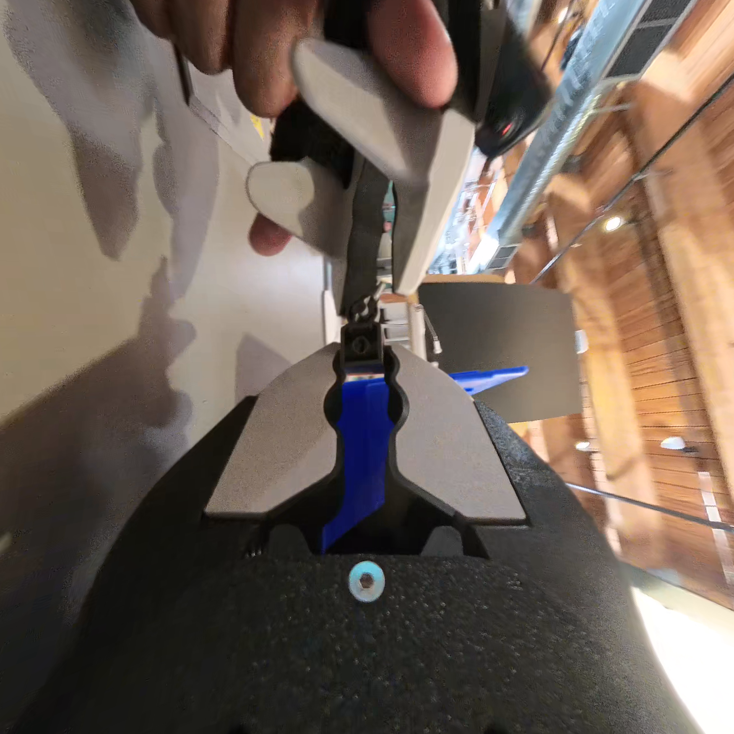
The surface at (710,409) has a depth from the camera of 7 ft.
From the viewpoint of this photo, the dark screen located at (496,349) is 2 ft away.
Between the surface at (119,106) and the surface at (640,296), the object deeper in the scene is the surface at (640,296).
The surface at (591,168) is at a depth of 12 ft.
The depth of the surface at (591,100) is 8 ft.
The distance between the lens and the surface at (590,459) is 13 ft.
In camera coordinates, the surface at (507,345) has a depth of 2 ft.
